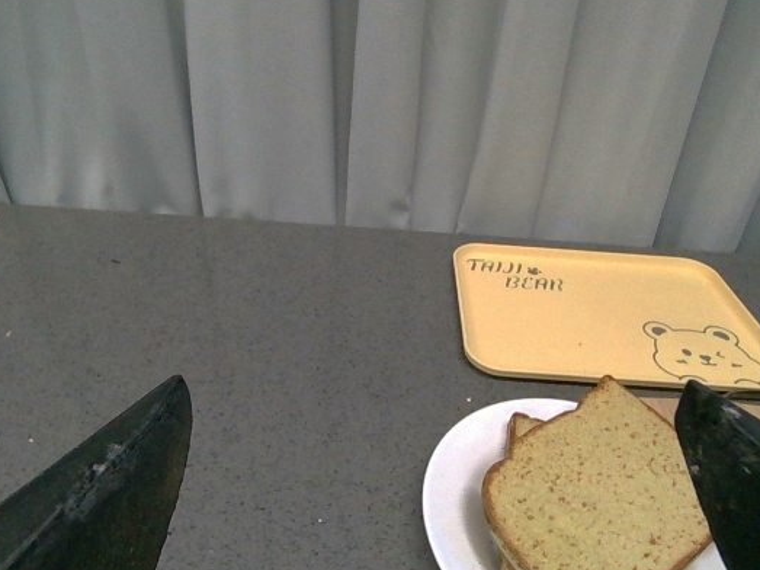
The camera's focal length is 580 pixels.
| gripper line-up move for the plate at (471, 448) | right by 5.8 cm, down by 23.8 cm |
| forward fingertip travel left to the slice at (595, 514) | 14.4 cm |
| sideways offset of the slice at (595, 514) from fingertips | right by 11.6 cm |
| remaining end effector advance to the plate at (471, 448) | 22.4 cm |
